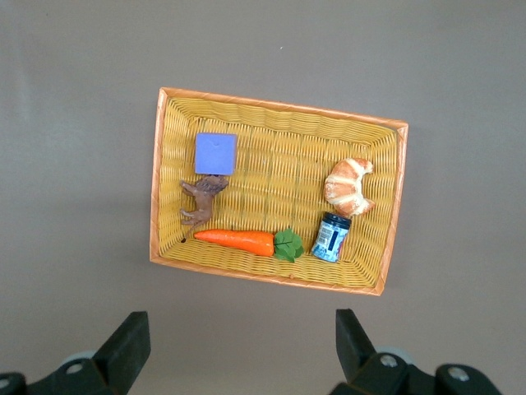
Q1. Which horizontal and vertical shift centers the end effector on the yellow basket seen at (173, 104)?
a: left: 129 mm / up: 168 mm
b: left: 129 mm / down: 168 mm
c: right: 129 mm / down: 168 mm
d: right: 129 mm / up: 168 mm
A1. a

Q2. How far must I push the gripper forward so the fingertips line up with the yellow basket seen at (173, 104)?
a: 638 mm
b: 354 mm
c: 1147 mm
A2. b

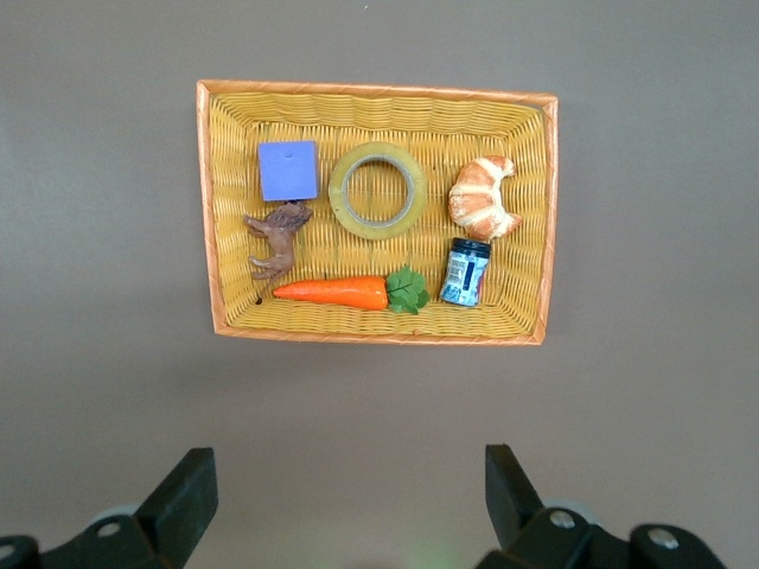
Q3. Which horizontal and vertical shift centers the end effector on the yellow basket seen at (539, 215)?
a: right: 194 mm / down: 99 mm
b: right: 194 mm / up: 99 mm
c: left: 194 mm / up: 99 mm
d: left: 194 mm / down: 99 mm
A3. b

Q4. How far must I push the gripper forward so the fingertips line up with the yellow basket?
a: 762 mm
b: 1555 mm
c: 183 mm
d: 374 mm
A4. d

